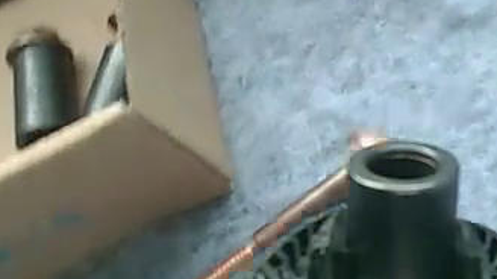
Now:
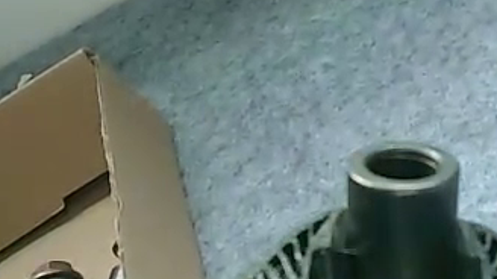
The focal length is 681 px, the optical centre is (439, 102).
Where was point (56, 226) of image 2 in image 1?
out of view
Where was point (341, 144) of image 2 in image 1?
out of view
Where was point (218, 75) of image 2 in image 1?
out of view
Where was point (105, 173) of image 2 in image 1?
out of view
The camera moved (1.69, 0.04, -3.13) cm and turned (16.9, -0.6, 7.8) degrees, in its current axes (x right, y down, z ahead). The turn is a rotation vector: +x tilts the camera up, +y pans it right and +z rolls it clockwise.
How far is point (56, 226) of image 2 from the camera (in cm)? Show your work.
Match in image 1: out of view, so can't triangulate
Depth by eye ≈ 31.0 cm
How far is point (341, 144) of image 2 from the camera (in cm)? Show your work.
Match in image 1: out of view, so can't triangulate
Depth by eye ≈ 27.8 cm
